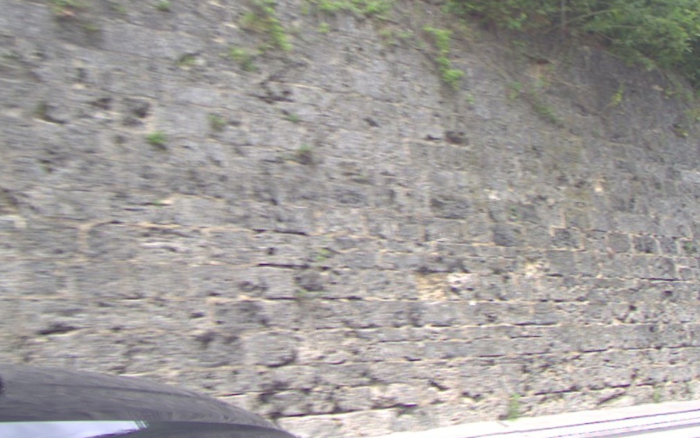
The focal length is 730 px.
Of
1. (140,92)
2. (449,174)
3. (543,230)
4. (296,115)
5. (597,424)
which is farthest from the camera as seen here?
(543,230)

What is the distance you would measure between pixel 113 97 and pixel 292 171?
1.78m

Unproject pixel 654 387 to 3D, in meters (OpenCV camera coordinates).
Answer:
(3.76, 2.03, 9.37)

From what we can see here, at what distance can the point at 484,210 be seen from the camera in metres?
8.54

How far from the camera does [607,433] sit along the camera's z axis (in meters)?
7.36

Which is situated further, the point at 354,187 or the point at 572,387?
the point at 572,387

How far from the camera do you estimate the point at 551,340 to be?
27.9 feet

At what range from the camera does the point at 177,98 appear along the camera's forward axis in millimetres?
6567

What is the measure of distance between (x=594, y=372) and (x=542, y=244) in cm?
157

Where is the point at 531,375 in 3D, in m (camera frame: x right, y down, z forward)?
(1.99, 1.66, 8.20)

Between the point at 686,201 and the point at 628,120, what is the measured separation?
1.54 meters

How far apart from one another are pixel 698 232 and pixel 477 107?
14.4 feet

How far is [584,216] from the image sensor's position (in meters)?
9.56

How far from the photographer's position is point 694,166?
1148 cm

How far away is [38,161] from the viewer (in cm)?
566

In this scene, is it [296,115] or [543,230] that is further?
[543,230]

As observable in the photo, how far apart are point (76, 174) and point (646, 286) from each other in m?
7.44

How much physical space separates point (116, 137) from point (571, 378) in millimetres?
5649

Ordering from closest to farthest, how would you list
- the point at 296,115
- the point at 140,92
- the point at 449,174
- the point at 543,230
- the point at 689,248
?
the point at 140,92 → the point at 296,115 → the point at 449,174 → the point at 543,230 → the point at 689,248

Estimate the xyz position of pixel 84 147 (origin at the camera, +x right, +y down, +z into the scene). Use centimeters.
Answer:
(-220, -57, 594)

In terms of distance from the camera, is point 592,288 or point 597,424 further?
point 592,288

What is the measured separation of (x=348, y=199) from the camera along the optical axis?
24.2 feet

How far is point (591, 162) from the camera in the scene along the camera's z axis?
9.98m
